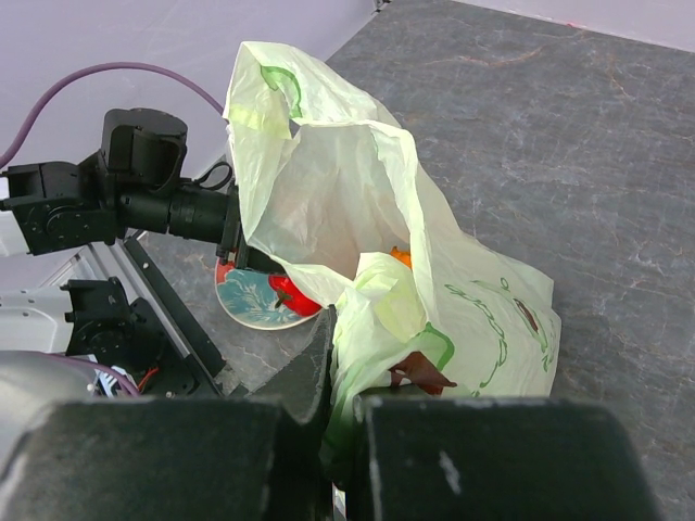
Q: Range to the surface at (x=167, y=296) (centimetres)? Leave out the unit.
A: 64.9
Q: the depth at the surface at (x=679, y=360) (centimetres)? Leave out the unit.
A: 38.8
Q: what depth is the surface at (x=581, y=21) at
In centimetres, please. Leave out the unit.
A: 62.2
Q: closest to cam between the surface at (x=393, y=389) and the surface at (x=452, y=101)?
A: surface at (x=393, y=389)
